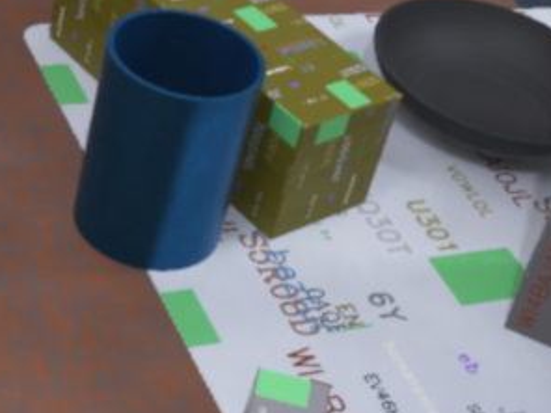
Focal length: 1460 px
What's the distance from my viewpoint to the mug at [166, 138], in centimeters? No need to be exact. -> 66
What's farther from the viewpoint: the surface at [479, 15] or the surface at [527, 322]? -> surface at [479, 15]
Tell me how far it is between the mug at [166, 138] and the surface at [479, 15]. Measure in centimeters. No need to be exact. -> 33
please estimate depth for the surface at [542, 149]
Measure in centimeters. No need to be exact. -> 81
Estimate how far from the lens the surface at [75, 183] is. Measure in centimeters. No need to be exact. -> 75
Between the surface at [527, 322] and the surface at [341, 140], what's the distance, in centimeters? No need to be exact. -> 13
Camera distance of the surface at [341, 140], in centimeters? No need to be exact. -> 73
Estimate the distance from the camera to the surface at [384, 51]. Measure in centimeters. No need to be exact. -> 87
